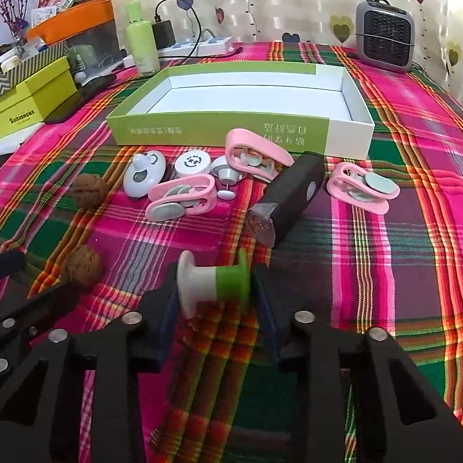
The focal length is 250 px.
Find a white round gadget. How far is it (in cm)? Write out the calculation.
Position in the image: (145, 170)
Edges: (132, 197), (156, 150)
Apparent size = √((156 − 132)² + (197 − 150)²) = 53 px
Physical size ≈ 4.1 cm
Distance = focal length × physical size / apparent size = 250 × 4.1 / 53 = 19.3 cm
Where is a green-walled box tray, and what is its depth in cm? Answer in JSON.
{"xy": [301, 106], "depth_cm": 24.6}
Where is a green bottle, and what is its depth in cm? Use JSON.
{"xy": [140, 40], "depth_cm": 36.5}
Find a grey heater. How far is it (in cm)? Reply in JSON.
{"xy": [384, 29], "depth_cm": 27.7}
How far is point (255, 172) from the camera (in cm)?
16.3
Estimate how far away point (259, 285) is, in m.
0.098
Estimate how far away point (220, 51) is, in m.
0.439
